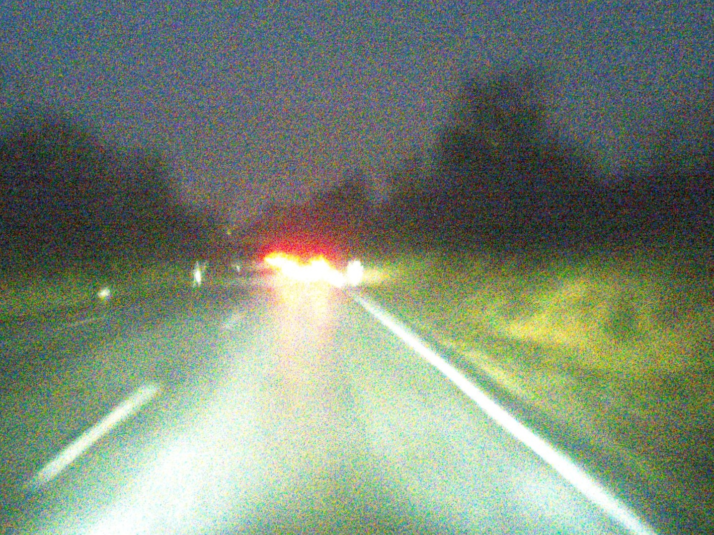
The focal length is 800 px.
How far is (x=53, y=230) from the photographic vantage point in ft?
111

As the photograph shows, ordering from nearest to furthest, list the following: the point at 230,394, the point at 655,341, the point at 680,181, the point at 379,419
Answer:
1. the point at 379,419
2. the point at 230,394
3. the point at 655,341
4. the point at 680,181

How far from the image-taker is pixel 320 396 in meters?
8.62

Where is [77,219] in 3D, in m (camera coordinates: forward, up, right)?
(37.63, 2.18, -13.29)

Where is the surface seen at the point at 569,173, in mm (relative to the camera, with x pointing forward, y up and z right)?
(29721, 3295, 7793)

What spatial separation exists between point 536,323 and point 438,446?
10991 mm

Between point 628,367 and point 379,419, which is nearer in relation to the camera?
point 379,419

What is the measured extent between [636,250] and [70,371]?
44.1 feet

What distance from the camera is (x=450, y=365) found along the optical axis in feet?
37.0

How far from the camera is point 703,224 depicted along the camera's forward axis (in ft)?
52.9

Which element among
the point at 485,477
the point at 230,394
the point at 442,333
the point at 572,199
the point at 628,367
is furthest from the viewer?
the point at 572,199

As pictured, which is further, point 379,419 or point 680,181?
point 680,181

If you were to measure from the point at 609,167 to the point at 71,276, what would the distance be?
76.7ft

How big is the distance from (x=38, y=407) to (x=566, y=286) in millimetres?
14887

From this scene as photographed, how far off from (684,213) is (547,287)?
4.82m

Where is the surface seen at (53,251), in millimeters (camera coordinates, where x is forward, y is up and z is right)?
(33408, 640, -12800)

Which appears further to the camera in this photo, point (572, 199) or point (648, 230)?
point (572, 199)

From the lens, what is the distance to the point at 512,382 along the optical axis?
983 cm

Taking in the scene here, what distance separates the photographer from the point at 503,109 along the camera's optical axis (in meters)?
35.6

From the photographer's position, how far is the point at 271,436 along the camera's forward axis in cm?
667

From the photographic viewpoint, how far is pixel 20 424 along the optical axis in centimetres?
722

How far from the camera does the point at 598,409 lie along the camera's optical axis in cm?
830

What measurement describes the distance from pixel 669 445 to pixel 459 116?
103 ft
